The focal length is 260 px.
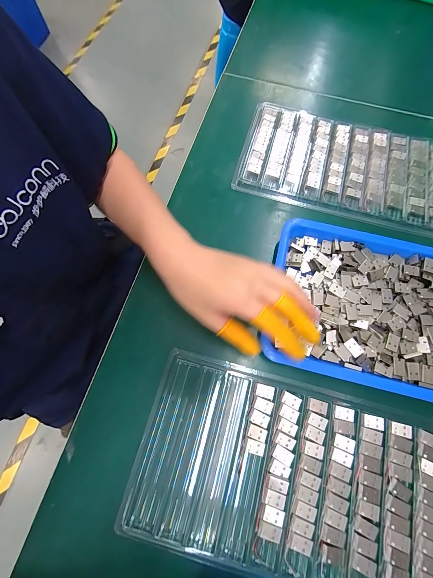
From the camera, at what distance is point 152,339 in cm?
32.6

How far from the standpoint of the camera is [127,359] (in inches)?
12.51

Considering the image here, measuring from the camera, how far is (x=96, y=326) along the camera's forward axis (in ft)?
1.27

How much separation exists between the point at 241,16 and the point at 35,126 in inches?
43.39

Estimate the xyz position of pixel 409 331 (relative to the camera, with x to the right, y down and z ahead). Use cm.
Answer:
(21.2, 4.6, 27.4)

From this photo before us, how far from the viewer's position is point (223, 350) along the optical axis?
322 millimetres

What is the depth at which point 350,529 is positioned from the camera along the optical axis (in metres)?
0.23

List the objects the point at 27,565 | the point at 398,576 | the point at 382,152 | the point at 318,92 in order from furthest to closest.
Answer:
the point at 318,92, the point at 382,152, the point at 27,565, the point at 398,576

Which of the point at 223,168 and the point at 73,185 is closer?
the point at 73,185

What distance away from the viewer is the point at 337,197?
344 mm

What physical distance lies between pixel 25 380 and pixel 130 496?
158mm

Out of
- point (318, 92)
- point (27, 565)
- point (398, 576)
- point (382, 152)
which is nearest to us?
point (398, 576)

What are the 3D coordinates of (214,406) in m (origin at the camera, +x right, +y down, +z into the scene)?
(-0.001, 0.121, 0.273)

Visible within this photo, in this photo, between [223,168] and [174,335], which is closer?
[174,335]

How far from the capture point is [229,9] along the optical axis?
35.56 inches

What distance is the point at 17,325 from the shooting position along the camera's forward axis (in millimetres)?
238

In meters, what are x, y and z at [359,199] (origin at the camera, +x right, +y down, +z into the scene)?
(0.196, -0.123, 0.338)

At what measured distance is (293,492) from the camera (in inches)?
9.67

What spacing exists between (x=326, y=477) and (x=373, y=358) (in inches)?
4.96

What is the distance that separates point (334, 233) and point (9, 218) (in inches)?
12.60

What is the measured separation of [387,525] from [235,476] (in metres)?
0.14

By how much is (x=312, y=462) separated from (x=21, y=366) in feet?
0.98

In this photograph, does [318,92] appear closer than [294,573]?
No
